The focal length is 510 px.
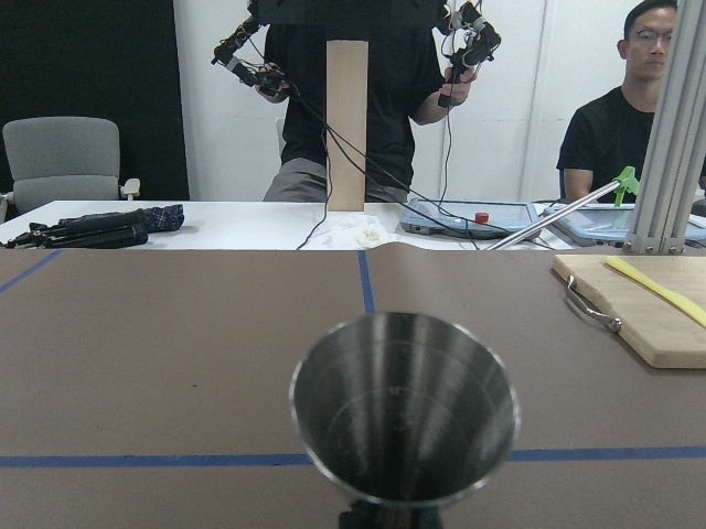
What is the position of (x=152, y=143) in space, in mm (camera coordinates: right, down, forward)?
(-892, -550, 2278)

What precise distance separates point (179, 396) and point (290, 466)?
4.62 inches

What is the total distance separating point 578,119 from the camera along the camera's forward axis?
5.947ft

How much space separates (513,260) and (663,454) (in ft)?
1.18

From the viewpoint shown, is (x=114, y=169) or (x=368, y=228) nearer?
(x=368, y=228)

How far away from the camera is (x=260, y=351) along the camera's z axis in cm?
44.8

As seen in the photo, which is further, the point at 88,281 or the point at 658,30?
the point at 658,30

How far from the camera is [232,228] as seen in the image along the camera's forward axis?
3.719 feet

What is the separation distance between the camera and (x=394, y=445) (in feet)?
0.63

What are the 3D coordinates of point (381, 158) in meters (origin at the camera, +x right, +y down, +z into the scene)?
(0.081, -0.322, 1.510)

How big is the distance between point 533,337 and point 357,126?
870 mm

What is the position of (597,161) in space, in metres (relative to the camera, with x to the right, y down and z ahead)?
(0.839, -0.365, 1.764)

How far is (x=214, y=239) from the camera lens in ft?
3.47

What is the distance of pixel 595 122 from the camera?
1.76 m

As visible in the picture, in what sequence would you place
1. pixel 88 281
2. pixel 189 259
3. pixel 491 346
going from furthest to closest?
pixel 189 259 > pixel 88 281 > pixel 491 346

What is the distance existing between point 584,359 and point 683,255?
343 millimetres

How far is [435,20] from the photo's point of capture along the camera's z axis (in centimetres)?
113.8

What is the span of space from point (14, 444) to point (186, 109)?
2.27 metres

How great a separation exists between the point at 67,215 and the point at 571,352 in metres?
1.17

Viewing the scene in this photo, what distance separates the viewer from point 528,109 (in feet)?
8.19

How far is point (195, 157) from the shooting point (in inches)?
96.37

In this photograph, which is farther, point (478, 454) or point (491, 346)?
point (491, 346)

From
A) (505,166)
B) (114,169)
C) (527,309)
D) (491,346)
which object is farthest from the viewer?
(505,166)
